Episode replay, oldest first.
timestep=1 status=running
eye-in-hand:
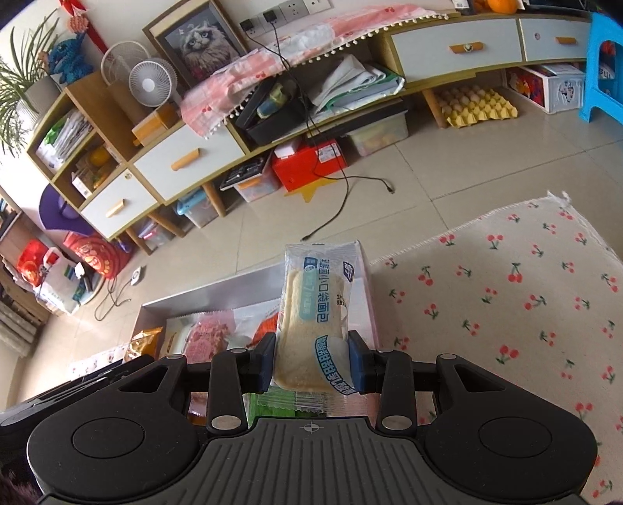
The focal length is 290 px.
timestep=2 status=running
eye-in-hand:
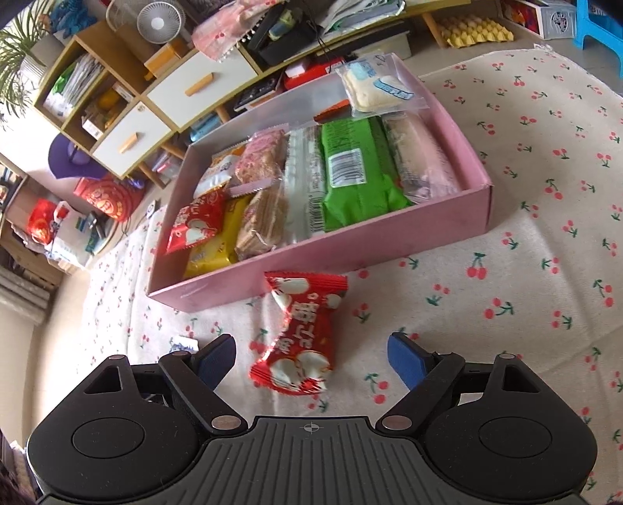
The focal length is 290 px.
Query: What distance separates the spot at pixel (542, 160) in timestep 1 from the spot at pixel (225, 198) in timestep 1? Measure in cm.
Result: I'd say 111.9 cm.
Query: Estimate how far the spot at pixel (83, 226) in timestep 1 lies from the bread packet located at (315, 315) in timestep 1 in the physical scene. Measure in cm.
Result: Looks like 138.8 cm.
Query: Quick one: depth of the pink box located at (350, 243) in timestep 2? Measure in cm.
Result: That's 15.9 cm.
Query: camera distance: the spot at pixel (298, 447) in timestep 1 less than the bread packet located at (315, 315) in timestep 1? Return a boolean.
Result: True
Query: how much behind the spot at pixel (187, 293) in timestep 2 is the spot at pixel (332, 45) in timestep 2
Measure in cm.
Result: I'd say 52.4 cm.
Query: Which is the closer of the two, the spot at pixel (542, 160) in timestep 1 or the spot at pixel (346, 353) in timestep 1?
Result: The spot at pixel (346, 353) in timestep 1.
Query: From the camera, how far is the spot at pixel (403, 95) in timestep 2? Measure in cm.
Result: Its depth is about 16.4 cm.
